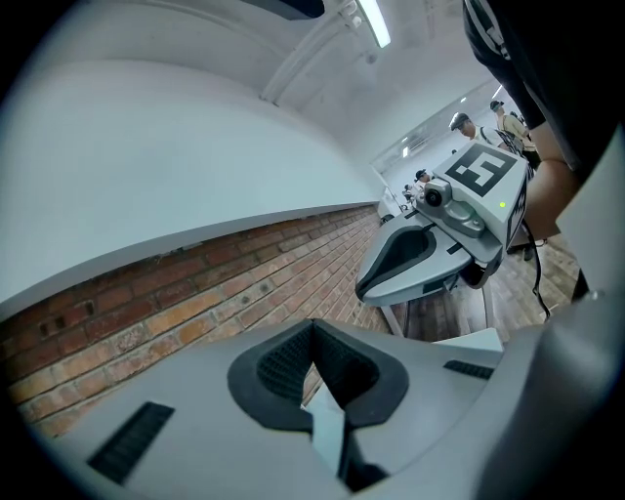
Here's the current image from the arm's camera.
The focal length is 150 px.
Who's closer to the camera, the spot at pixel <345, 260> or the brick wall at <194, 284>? brick wall at <194, 284>
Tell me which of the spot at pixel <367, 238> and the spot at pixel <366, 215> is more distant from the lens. spot at pixel <366, 215>
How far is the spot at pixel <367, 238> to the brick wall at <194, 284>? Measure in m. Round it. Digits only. 1.66
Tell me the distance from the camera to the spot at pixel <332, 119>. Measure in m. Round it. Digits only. 2.39
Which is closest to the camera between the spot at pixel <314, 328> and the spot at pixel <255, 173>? spot at pixel <314, 328>
